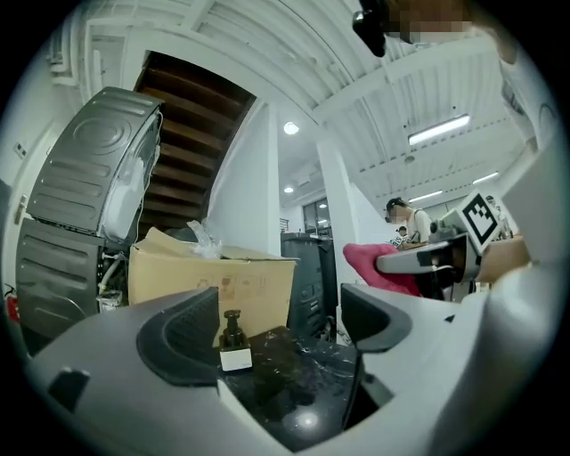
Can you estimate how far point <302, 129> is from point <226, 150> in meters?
1.00 m.

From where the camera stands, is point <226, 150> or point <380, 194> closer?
Point <226, 150>.

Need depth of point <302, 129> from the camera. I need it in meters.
1.52 m.

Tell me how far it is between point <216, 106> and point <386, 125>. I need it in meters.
2.46 m.

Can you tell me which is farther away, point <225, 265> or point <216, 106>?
Point <216, 106>.

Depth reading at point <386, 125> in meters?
1.53 m.

